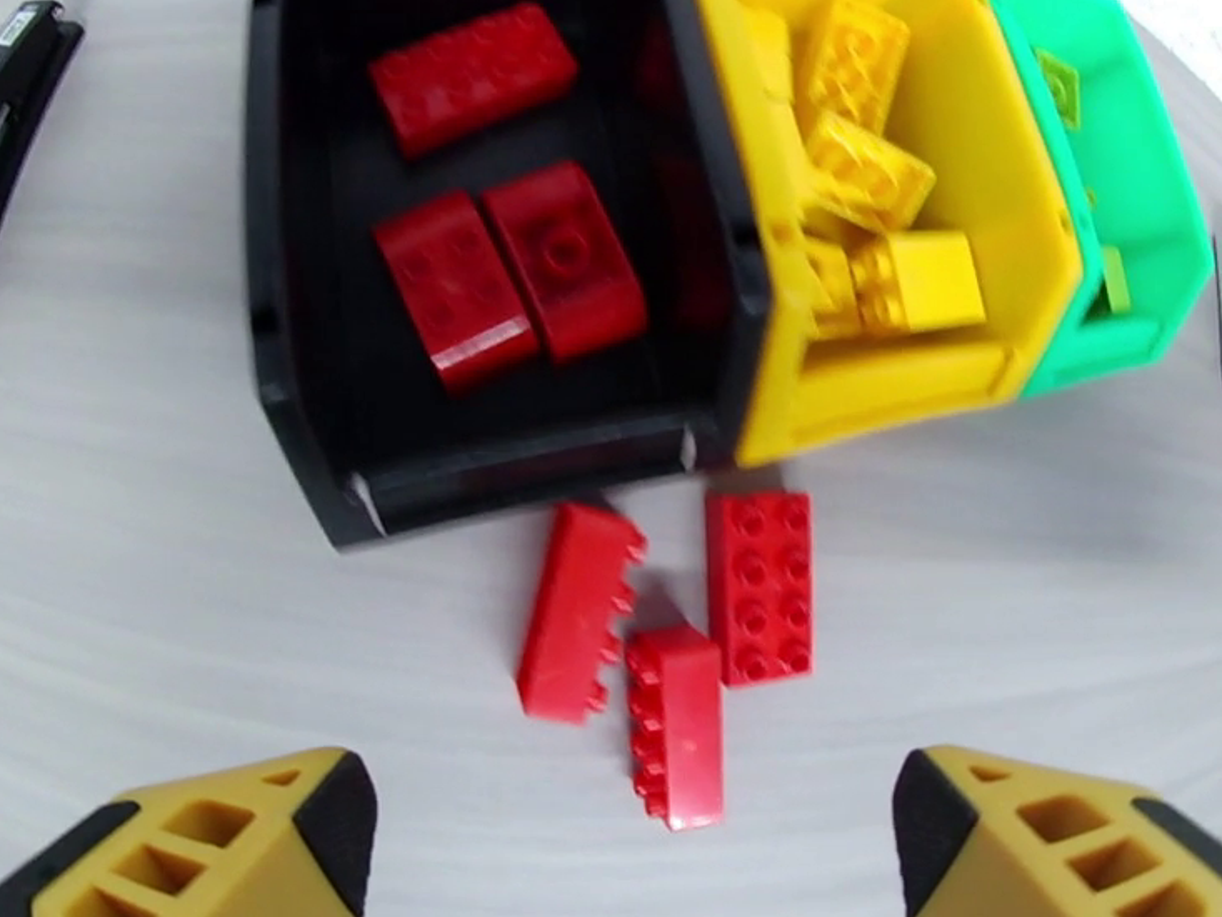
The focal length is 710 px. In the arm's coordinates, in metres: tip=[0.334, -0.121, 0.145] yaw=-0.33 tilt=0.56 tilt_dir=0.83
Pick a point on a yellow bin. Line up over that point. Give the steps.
Yellow bin: at (962, 115)
Spot straight below the gripper: (518, 637)
Gap right in the picture: about 0.147 m
Gap up in the picture: about 0.180 m
Picture right, in the arm's axes = (cos(yaw), sin(yaw)) = (cos(-0.33), sin(-0.33)) = (0.946, -0.324)
Picture up, in the arm's axes = (-sin(yaw), cos(yaw)) = (0.324, 0.946)
Move = gap right * picture right + gap up * picture up = 0.147 * (0.946, -0.324) + 0.180 * (0.324, 0.946) = (0.197, 0.123) m
Goal = tip + move = (0.334, -0.121) + (0.197, 0.123) = (0.531, 0.002) m
Distance to move = sqrt(0.197^2 + 0.123^2) = 0.232 m
Already lined up (within 0.02 m)? 0.232 >= 0.02, so no
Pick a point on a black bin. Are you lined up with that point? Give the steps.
Black bin: at (666, 197)
Spot straight below the gripper: (518, 637)
Gap right in the picture: about 0.035 m
Gap up in the picture: about 0.128 m
Picture right, in the arm's axes = (cos(yaw), sin(yaw)) = (cos(-0.33), sin(-0.33)) = (0.946, -0.324)
Picture up, in the arm's axes = (-sin(yaw), cos(yaw)) = (0.324, 0.946)
Move = gap right * picture right + gap up * picture up = 0.035 * (0.946, -0.324) + 0.128 * (0.324, 0.946) = (0.075, 0.110) m
Goal = tip + move = (0.334, -0.121) + (0.075, 0.110) = (0.409, -0.011) m
Distance to move = sqrt(0.075^2 + 0.110^2) = 0.133 m
Lined up (within 0.02 m)? 0.133 >= 0.02, so no
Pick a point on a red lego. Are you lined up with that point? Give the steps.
Red lego: at (454, 84)
Spot straight below the gripper: (518, 637)
Gap right in the picture: about -0.027 m
Gap up in the picture: about 0.176 m
Picture right, in the arm's axes = (cos(yaw), sin(yaw)) = (cos(-0.33), sin(-0.33)) = (0.946, -0.324)
Picture up, in the arm's axes = (-sin(yaw), cos(yaw)) = (0.324, 0.946)
Move = gap right * picture right + gap up * picture up = -0.027 * (0.946, -0.324) + 0.176 * (0.324, 0.946) = (0.031, 0.175) m
Goal = tip + move = (0.334, -0.121) + (0.031, 0.175) = (0.365, 0.054) m
Distance to move = sqrt(0.031^2 + 0.175^2) = 0.178 m
Lined up (within 0.02 m)? 0.178 >= 0.02, so no
